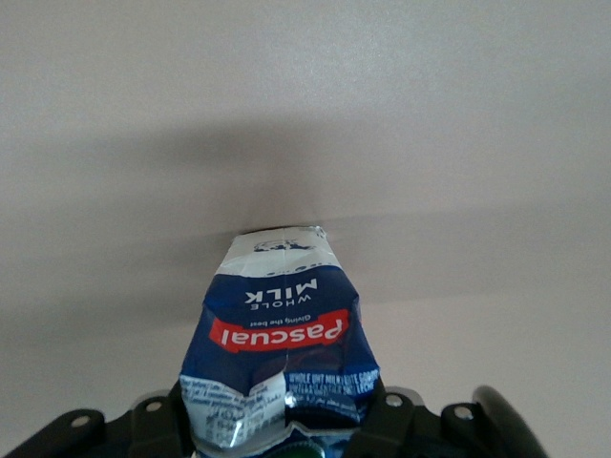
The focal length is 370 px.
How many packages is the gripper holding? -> Just one.
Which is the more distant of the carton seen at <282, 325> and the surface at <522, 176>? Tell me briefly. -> The surface at <522, 176>, I'd say.
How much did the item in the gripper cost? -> I can't tell its price from the photo.
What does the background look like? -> It is a plain, pale greyish surface with soft shadows on it.
